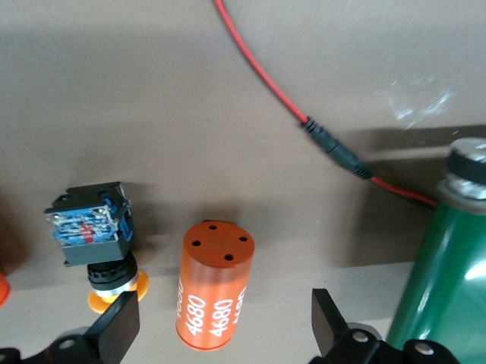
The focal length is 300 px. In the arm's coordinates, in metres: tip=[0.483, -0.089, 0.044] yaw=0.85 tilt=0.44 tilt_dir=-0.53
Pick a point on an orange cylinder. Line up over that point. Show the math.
Orange cylinder: at (216, 296)
Going straight down, the gripper lands at: (226, 281)
Offset right in the picture ≈ -0.006 m
Offset up in the picture ≈ -0.012 m
Picture right, in the arm's axes = (cos(yaw), sin(yaw)) = (cos(0.85), sin(0.85)) = (0.660, 0.751)
Picture up, in the arm's axes = (-sin(yaw), cos(yaw)) = (-0.751, 0.660)
Move = offset right × picture right + offset up × picture up = -0.006 × (0.660, 0.751) + (-0.012) × (-0.751, 0.660) = (0.005, -0.012) m
Goal = tip + move = (0.483, -0.089) + (0.005, -0.012) = (0.488, -0.101) m
Length of the move = √(0.005² + (-0.012)²) = 0.013 m
Lined up already (within 0.02 m)? 0.013 < 0.02, so yes
